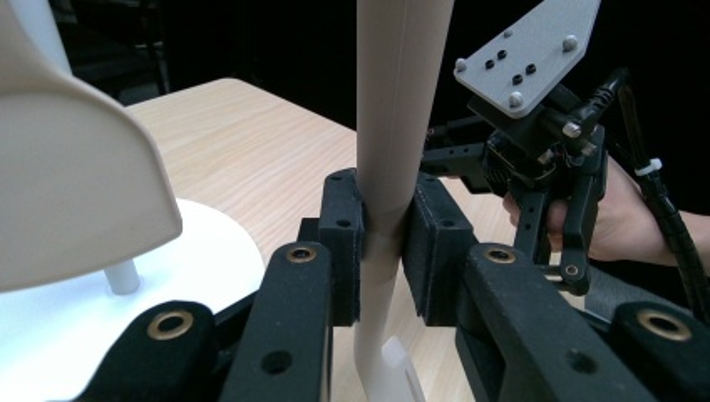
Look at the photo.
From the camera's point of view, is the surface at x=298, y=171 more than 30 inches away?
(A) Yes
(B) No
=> (B)
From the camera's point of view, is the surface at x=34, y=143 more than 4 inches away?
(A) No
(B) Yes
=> (B)
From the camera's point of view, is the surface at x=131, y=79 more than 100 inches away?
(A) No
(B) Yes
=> (A)
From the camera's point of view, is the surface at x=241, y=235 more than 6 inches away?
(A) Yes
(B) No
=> (A)
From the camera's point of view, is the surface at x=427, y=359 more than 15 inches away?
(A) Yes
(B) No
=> (B)
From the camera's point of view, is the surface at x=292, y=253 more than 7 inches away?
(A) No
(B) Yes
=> (A)
